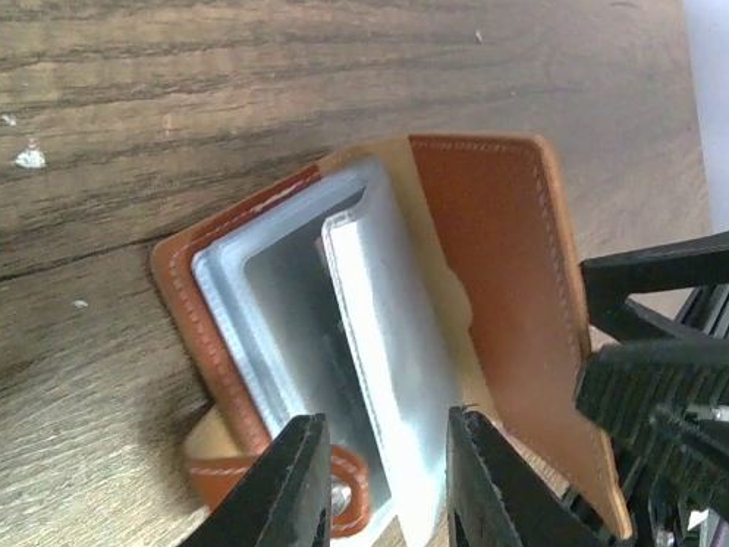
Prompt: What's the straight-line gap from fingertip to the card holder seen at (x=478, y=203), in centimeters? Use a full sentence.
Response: The Euclidean distance from the gripper fingertips to the card holder seen at (x=478, y=203) is 6.5 centimeters.

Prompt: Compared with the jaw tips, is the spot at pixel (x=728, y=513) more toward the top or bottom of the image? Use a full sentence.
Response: The spot at pixel (x=728, y=513) is closer to the bottom edge than the jaw tips.

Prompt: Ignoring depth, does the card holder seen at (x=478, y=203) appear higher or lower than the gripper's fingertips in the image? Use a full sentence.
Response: In the image, the card holder seen at (x=478, y=203) appears higher than the gripper's fingertips.

